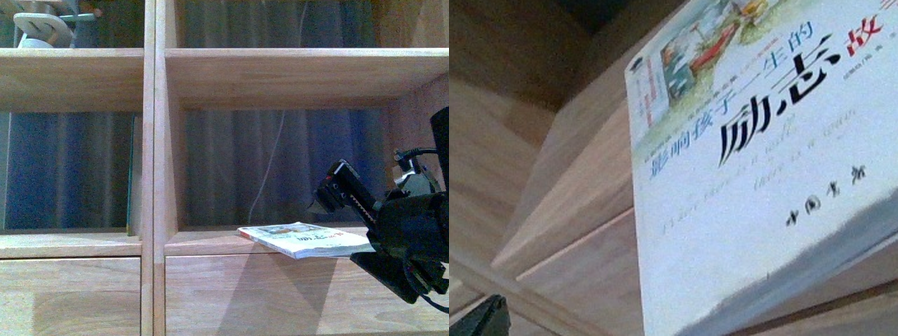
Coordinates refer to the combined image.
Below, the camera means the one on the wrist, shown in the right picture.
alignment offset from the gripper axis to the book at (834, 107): right by 41 mm, up by 18 mm
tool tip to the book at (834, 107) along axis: 70 mm
